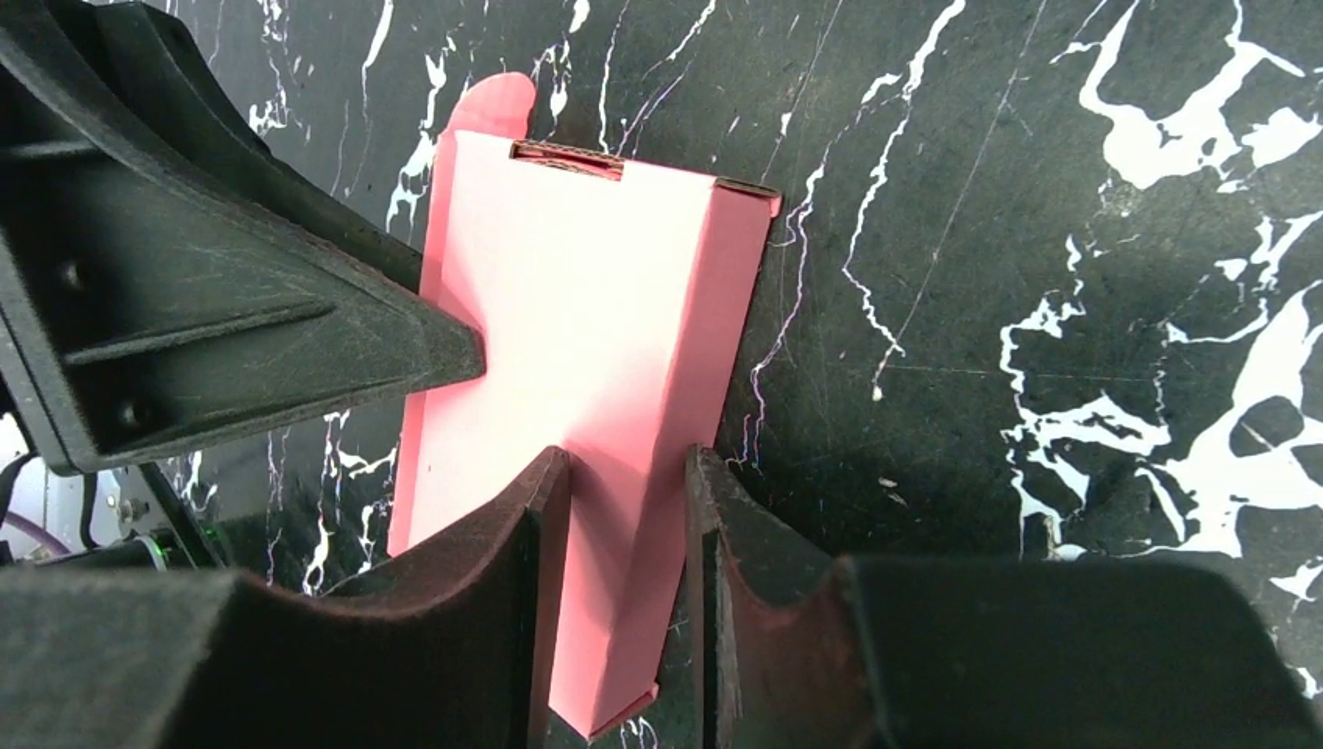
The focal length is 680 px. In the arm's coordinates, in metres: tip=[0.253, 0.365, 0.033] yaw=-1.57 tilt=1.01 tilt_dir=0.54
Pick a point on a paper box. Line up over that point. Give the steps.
Paper box: at (595, 250)
Spot straight below the gripper: (627, 461)
Gap right in the picture ≈ -0.001 m
Gap up in the picture ≈ 0.046 m
Picture right, in the arm's axes = (cos(yaw), sin(yaw)) = (cos(-1.57), sin(-1.57)) = (0.001, -1.000)
Picture up, in the arm's axes = (-sin(yaw), cos(yaw)) = (1.000, 0.001)
Move = gap right · picture right + gap up · picture up = -0.001 · (0.001, -1.000) + 0.046 · (1.000, 0.001) = (0.046, 0.001) m
New position = tip + move = (0.253, 0.365) + (0.046, 0.001) = (0.299, 0.366) m
Length of the move = √(0.046² + 0.001²) = 0.046 m
Lined up to begin with (within 0.02 m)? 0.046 ≥ 0.02, so no
